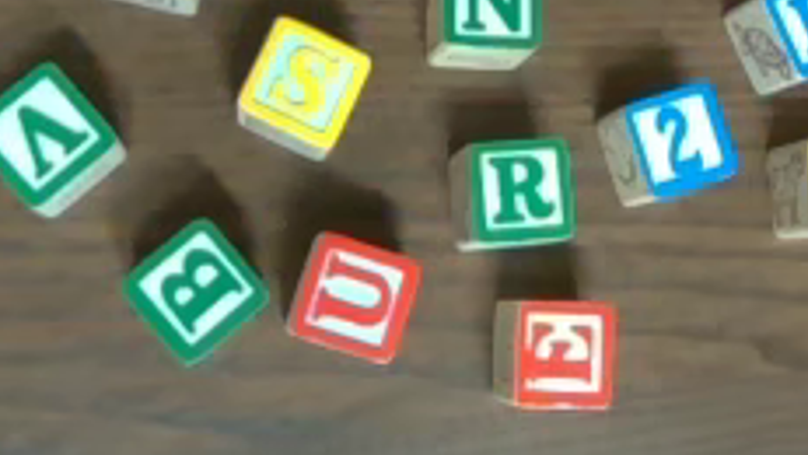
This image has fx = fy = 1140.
the move from the red-faced cube near 355,288 to the yellow cube near 292,103 in camera left/right, up/down, forward/back?
(A) 1.8 cm left, 5.2 cm down, 0.3 cm forward
(B) 1.8 cm left, 5.2 cm up, 0.3 cm forward
(B) 1.8 cm left, 5.2 cm up, 0.3 cm forward
Looking at this image, is the red-faced cube near 355,288 too wide for a gripper whose fingers open to 1.4 cm?
(A) Yes
(B) No
(A) Yes
Estimate the width of the yellow cube near 292,103: is it below 1 cm?
(A) No
(B) Yes
(A) No
